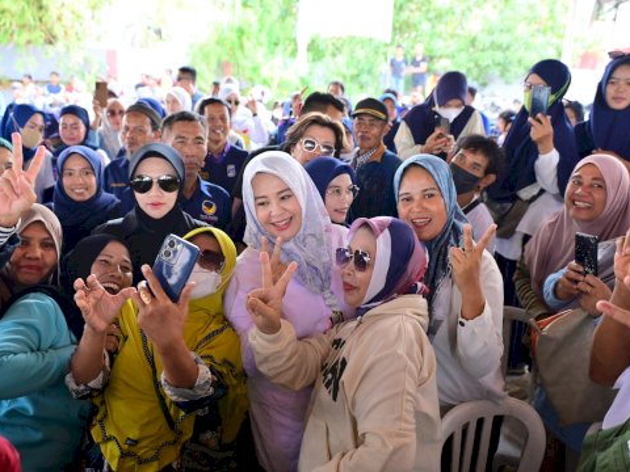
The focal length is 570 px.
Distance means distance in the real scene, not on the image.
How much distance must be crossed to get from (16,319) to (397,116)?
756 centimetres

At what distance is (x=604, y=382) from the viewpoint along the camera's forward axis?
1.82 meters

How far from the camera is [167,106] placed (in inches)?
226

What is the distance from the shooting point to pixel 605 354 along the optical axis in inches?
69.6

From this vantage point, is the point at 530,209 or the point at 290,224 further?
the point at 530,209

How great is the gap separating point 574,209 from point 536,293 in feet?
1.32

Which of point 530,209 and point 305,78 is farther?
point 305,78

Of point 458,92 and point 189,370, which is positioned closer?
point 189,370

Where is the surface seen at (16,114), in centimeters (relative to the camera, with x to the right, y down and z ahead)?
(-259, -105, 484)

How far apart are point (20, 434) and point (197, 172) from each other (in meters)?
1.86

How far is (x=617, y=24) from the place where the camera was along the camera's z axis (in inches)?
455

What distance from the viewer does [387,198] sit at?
3.25 metres

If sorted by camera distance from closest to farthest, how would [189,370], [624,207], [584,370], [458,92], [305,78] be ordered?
[189,370] < [584,370] < [624,207] < [458,92] < [305,78]

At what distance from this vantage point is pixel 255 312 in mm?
1582

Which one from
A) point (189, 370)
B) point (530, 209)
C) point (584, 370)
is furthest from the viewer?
point (530, 209)

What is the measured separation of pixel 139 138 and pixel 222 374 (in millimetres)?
2482

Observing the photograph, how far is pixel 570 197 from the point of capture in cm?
253

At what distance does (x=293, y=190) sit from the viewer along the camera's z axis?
2083 millimetres

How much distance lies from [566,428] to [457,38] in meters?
17.9

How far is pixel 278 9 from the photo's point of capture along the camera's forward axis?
16602 mm

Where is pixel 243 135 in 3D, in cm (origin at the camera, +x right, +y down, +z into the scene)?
(-89, -125, 702)

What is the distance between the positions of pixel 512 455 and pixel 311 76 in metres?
16.8

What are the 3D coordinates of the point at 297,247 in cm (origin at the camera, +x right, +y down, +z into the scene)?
(-6, 4, 206)
